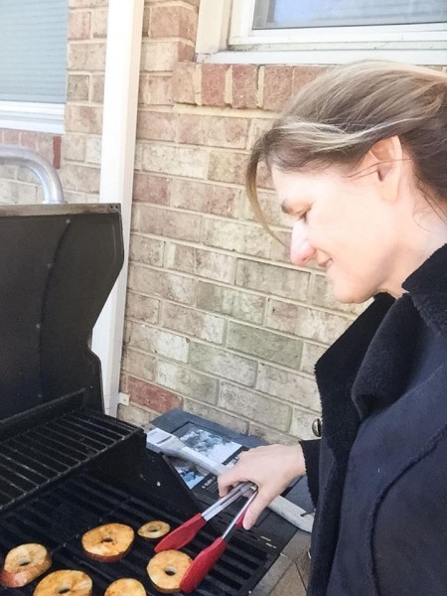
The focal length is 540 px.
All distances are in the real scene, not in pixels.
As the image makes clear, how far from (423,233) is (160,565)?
2.38 feet

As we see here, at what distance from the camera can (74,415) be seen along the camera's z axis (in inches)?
46.0

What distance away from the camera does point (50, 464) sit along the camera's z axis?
99 cm

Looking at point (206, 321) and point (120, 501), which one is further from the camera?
point (206, 321)

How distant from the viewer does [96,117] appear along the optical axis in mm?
1675

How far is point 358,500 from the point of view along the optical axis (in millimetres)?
720

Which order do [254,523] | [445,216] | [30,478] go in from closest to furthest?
[445,216], [30,478], [254,523]

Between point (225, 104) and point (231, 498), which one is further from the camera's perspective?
point (225, 104)

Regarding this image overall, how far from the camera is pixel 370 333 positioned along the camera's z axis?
100 cm

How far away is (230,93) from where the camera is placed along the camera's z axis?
144 cm

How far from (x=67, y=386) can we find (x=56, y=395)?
3 centimetres

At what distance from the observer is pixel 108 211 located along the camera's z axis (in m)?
1.09

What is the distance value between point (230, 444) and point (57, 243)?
738 mm

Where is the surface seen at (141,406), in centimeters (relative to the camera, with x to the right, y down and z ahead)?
(-28, 37, 185)

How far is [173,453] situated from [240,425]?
0.37 m

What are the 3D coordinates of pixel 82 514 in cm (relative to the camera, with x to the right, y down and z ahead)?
(-29, 44, 110)

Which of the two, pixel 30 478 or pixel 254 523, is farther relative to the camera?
pixel 254 523

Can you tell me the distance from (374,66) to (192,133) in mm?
849

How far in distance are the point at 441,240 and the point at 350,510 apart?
0.39 meters

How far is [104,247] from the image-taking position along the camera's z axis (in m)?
1.13

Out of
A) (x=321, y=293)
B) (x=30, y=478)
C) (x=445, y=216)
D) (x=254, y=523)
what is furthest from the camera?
(x=321, y=293)

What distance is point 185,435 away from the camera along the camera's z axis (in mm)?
1479

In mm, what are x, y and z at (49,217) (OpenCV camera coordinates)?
(-319, -148, 990)
